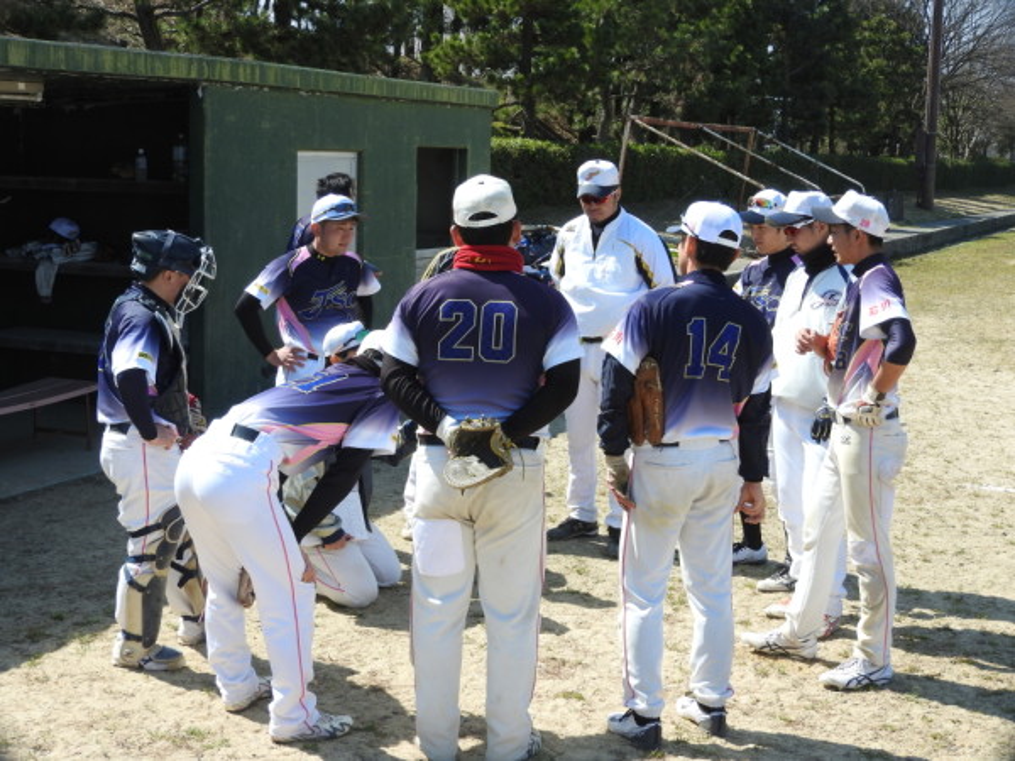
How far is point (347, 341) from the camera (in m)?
6.830
